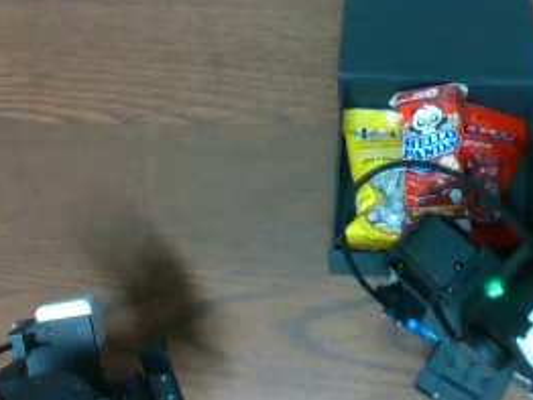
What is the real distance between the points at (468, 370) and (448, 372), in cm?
1.7
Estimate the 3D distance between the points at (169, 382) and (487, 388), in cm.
25.6
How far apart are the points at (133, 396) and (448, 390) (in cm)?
25.9
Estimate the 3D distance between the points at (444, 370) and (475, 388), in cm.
2.9
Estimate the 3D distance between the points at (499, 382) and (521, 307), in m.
0.195
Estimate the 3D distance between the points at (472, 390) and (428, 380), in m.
0.042
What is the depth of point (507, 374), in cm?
76.4
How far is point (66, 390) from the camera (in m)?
0.607
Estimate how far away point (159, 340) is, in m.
0.747
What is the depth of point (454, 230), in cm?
67.2
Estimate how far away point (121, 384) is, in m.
0.700
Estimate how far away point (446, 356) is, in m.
0.769
